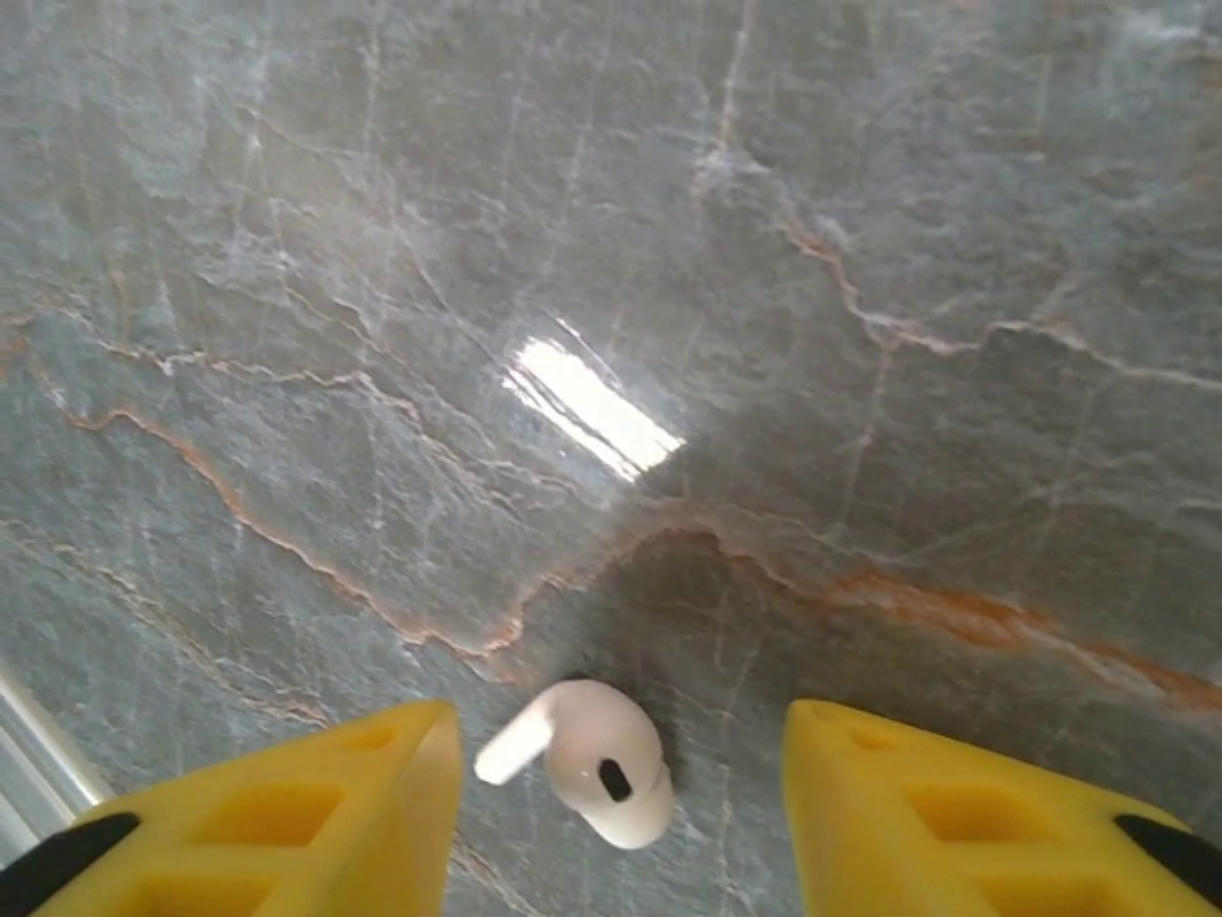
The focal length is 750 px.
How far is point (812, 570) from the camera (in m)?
0.087
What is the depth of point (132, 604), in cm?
16.1
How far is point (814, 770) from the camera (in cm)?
7.9
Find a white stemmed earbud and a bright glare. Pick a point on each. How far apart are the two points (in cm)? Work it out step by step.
White stemmed earbud: pixel (596, 763), depth ≈ 9.4 cm
Bright glare: pixel (594, 405), depth ≈ 9.5 cm
Offset in the image plane ≈ 4.5 cm
Depth offset = 9.5 - 9.4 = 0.1 cm
Straight-line distance = √(offset in the image plane² + depth offset²) = √(4.5² + 0.1²) = 4.5 cm
